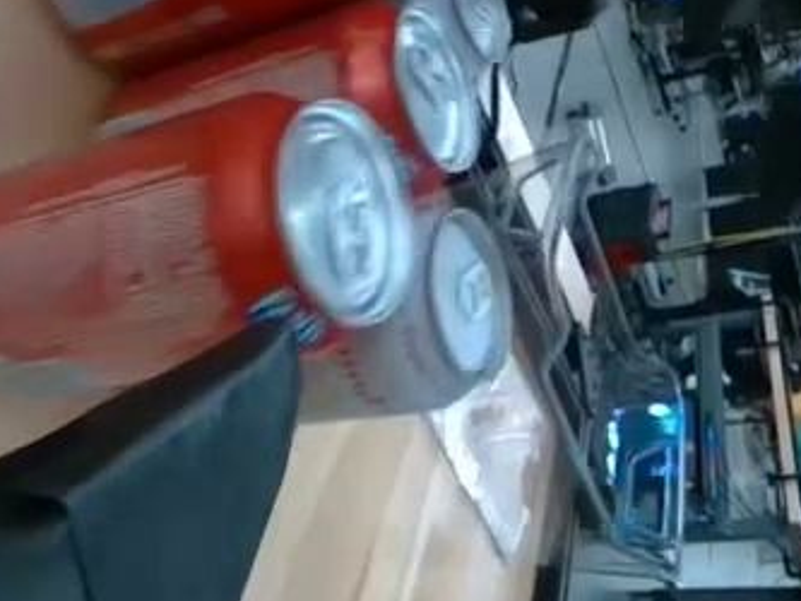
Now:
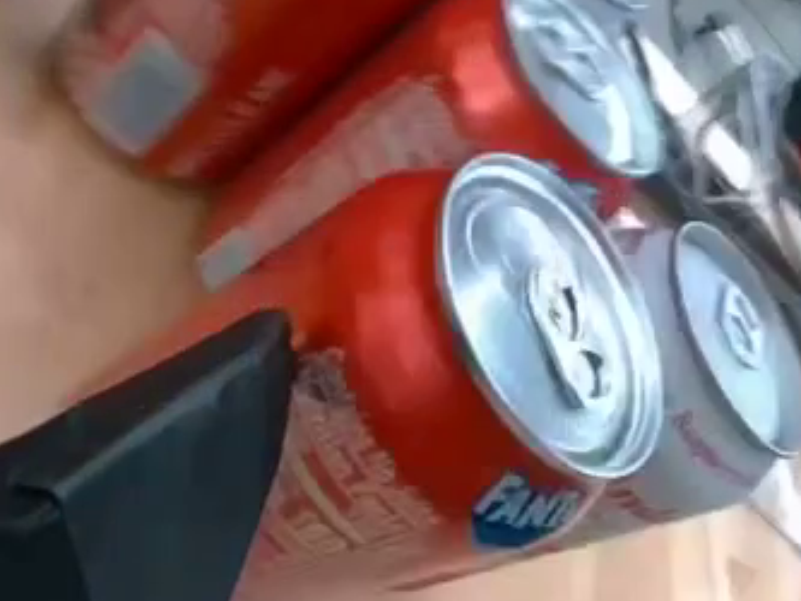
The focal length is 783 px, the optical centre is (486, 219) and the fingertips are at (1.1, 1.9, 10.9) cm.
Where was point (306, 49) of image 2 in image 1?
[247, 1]
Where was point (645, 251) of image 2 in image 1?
[430, 221]
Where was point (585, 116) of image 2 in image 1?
[429, 120]
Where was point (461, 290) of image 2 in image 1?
[289, 181]
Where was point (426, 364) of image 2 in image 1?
[251, 214]
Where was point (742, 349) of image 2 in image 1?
[468, 306]
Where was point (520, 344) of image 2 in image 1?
[317, 225]
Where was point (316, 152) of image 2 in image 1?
[225, 77]
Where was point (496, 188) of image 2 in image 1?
[335, 126]
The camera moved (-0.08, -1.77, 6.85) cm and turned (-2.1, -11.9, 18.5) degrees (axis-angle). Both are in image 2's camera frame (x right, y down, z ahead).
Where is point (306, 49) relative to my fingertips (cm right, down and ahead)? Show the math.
Same point in image 1: (247, 1)
Lens distortion: small
Without the rotation = (247, 1) rotated by (2.1, 11.9, -18.5) degrees = (354, 40)
Parallax in x = 354 − 306 = 48 px
Pixels from centre = 354 − 486 = -132 px
Depth = (focal length × move right − pixels from centre × move ahead) ÷ parallax = (783 × (-0.08) − (-132) × 6.85) ÷ 48 = (-62.64 − (-904.2)) ÷ 48 = 841.56 ÷ 48 = 17.5 cm
Right of the camera = (x − centre x) × depth ÷ focal length = (306 − 486) × 17.5 ÷ 783 = -4.0 cm
Down from the camera = (y − centre y) × depth ÷ focal length = (49 − 219) × 17.5 ÷ 783 = -3.8 cm
Offset = (right, down, depth) − fingertips = (-4.0, -3.8, 17.5) − (1.1, 1.9, 10.9) = (-5.1, -5.7, 6.6) cm
Between the fingers? no
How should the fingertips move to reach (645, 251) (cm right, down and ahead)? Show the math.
Same point in image 1: (430, 221)
Lens distortion: small
Without the rotation = (430, 221) rotated by (2.1, 11.9, -18.5) degrees = (589, 184)
Parallax in y = 184 − 251 = -67 px
Pixels from centre = 184 − 219 = -35 px
Depth = (focal length × move down − pixels from centre × move ahead) ÷ parallax = (783 × (-1.77) − (-35) × 6.85) ÷ (-67) = (-1385.91 − (-239.75)) ÷ (-67) = -1146.16 ÷ (-67) = 17.1 cm
Right of the camera = (x − centre x) × depth ÷ focal length = (645 − 486) × 17.1 ÷ 783 = 3.5 cm
Down from the camera = (y − centre y) × depth ÷ focal length = (251 − 219) × 17.1 ÷ 783 = 0.7 cm
Offset = (right, down, depth) − fingertips = (3.5, 0.7, 17.1) − (1.1, 1.9, 10.9) = (2.4, -1.2, 6.2) cm
Between the fingers? no
